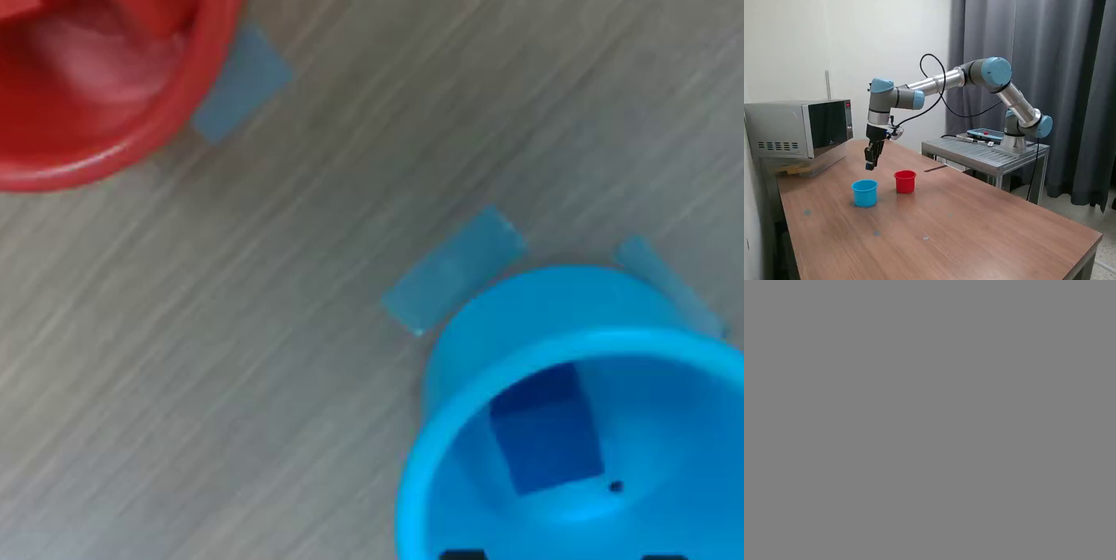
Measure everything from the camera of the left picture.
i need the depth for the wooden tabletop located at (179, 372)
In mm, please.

299 mm.

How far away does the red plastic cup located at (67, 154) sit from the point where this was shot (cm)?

20.4 cm.

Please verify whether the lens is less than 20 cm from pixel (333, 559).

No.

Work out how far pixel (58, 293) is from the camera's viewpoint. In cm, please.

29.1 cm.

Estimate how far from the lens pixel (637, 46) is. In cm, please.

26.5 cm.

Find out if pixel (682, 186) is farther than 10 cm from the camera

Yes.

